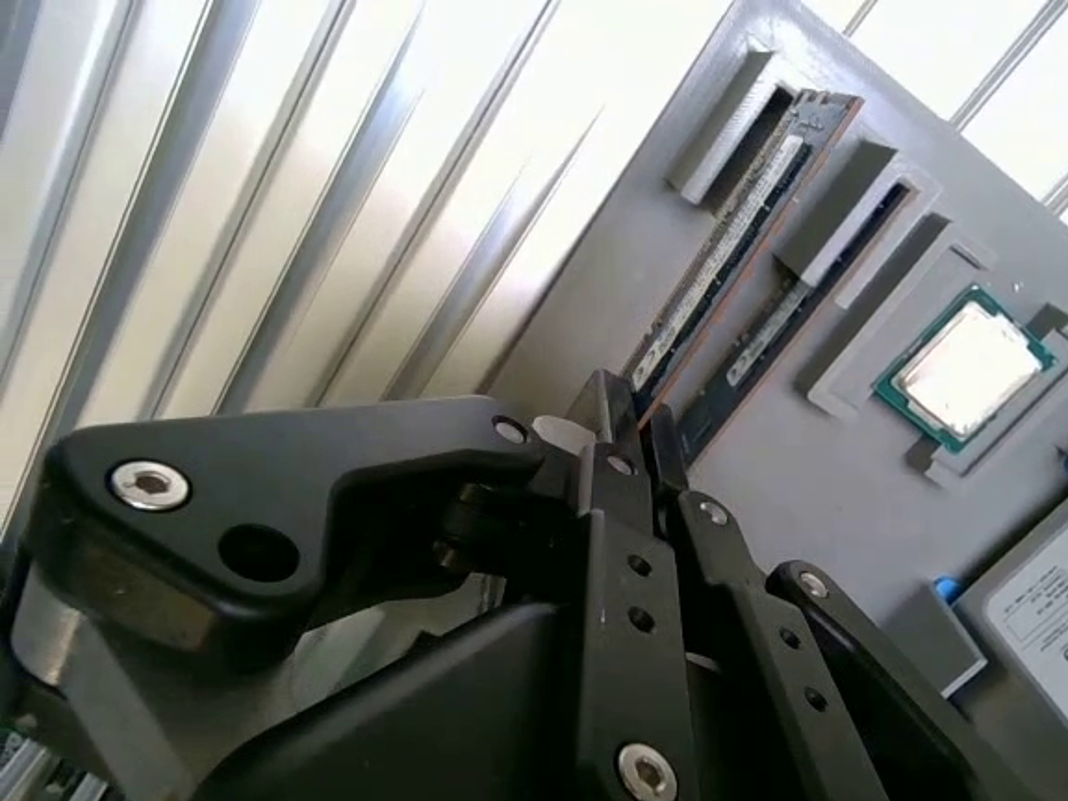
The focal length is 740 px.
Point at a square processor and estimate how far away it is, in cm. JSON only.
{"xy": [974, 360], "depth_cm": 19.8}
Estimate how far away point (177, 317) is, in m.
0.204
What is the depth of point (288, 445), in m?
0.081
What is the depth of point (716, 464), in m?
0.224
